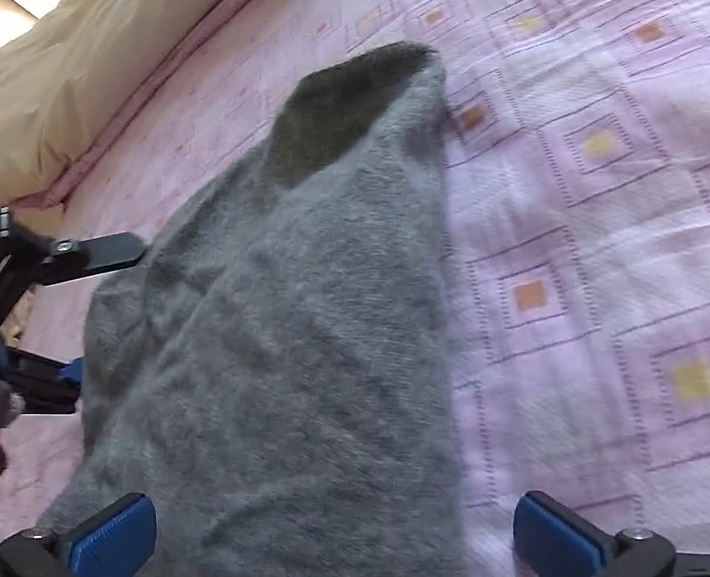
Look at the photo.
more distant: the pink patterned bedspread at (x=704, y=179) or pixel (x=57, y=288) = pixel (x=57, y=288)
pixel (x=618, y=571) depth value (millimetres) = 72
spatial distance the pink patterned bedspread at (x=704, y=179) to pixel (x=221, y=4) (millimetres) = 543
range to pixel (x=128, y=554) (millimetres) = 105
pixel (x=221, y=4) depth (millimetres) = 543
